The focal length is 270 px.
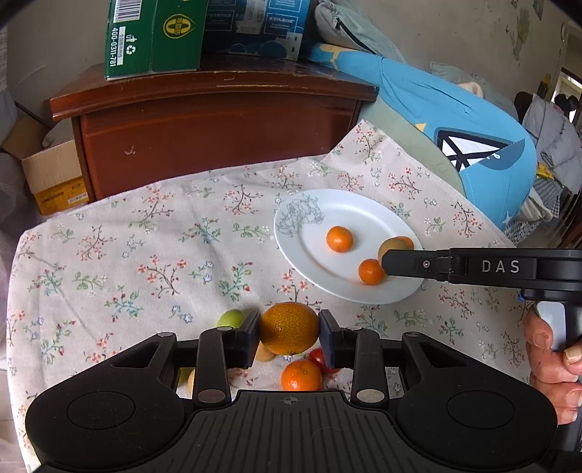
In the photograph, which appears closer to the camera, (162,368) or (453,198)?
(162,368)

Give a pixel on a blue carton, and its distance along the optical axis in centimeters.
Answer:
(254, 26), 41.4 centimeters

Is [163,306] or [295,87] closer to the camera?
[163,306]

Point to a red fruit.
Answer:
(320, 358)

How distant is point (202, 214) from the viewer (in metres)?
0.336

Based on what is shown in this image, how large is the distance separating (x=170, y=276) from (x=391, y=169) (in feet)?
1.211

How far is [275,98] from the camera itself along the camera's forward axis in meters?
0.347

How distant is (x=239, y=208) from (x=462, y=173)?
0.320 m

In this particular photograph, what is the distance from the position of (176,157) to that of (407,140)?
35.8cm

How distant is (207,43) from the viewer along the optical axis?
0.430 meters

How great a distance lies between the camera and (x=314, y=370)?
0.661ft

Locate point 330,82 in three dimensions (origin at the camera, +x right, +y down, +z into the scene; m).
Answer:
(0.059, -0.256, 0.352)

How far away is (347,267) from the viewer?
0.315 metres

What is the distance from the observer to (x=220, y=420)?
0.051 meters

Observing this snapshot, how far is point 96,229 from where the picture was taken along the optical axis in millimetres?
280

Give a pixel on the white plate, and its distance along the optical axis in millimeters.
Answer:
(316, 218), 369 millimeters

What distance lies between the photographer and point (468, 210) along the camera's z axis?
1.082ft

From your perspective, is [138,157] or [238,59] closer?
[138,157]

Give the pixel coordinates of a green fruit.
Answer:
(230,318)

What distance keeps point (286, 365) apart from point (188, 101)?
12.57 inches

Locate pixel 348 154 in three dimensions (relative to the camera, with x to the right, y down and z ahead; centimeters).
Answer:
(10.1, -17.4, 45.8)

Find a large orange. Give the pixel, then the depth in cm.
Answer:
(288, 327), 13.4 cm

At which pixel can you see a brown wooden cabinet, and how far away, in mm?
(218, 120), 331 mm
